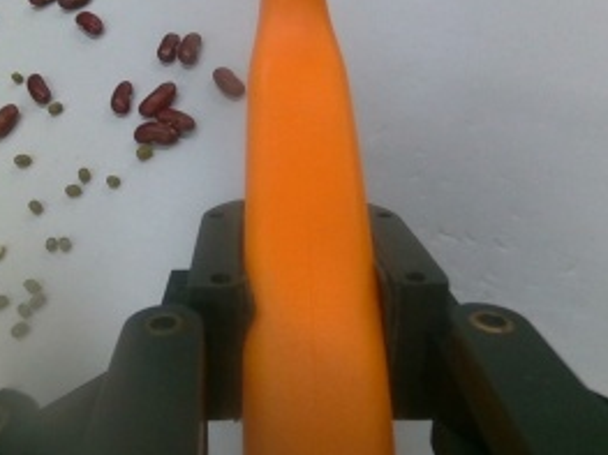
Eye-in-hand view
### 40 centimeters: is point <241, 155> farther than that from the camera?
no

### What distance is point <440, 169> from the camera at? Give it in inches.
6.8

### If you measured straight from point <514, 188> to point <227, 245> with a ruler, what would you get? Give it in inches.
4.6

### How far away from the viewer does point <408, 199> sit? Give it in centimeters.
16.9

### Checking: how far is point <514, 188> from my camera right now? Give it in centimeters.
17.0

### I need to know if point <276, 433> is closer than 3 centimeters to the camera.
no

